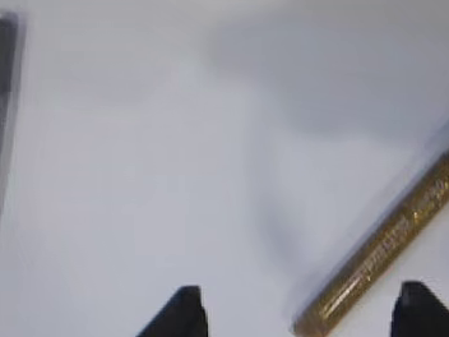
Which vertical line of a 3x3 composition grid lies closer to the gold glue: left or right?
right
To move the gold glue off the picture by the shortest route, should it be slid left or right?
right
